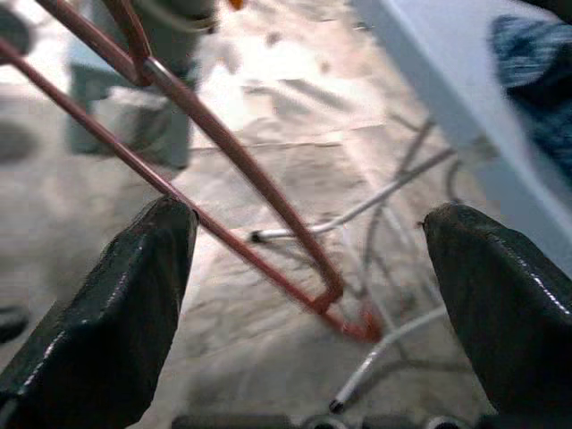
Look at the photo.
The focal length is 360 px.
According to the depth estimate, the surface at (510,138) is 0.395 metres from the camera.
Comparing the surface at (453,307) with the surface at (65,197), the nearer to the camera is the surface at (453,307).
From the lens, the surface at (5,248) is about 0.807 metres away.
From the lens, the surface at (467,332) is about 0.083 metres away.
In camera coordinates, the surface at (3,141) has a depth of 0.910 metres.
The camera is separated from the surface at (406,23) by 0.447 metres.
